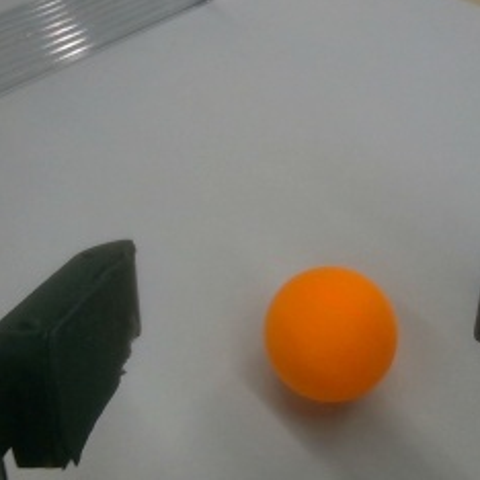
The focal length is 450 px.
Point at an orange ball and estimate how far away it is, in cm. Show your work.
Location: (331, 321)
Opposite edges: (331, 267), (331, 401)
Size in pixels = 401 − 267 = 134 px
Real size ≈ 3.8 cm
Depth = focal length × real size ÷ size in pixels = 450 × 3.8 ÷ 134 = 12.8 cm
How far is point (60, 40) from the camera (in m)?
0.288
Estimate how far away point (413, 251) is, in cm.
18.0
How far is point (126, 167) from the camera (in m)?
0.217
